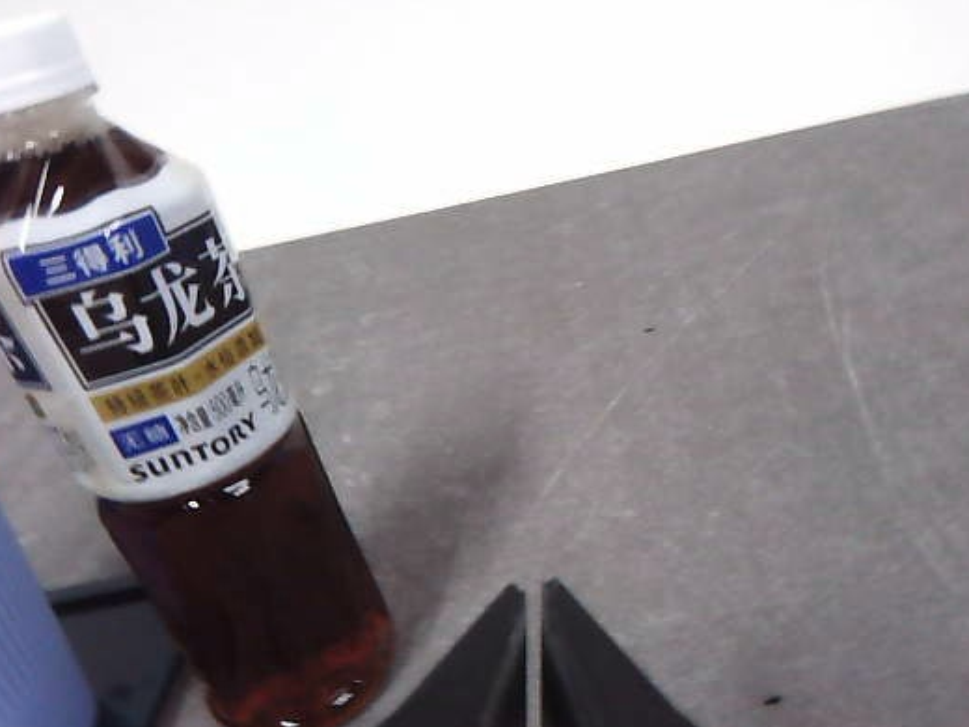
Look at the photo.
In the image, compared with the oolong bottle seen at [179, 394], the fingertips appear lower.
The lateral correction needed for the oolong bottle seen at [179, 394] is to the left.
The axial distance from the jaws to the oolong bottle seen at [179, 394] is 9 centimeters.
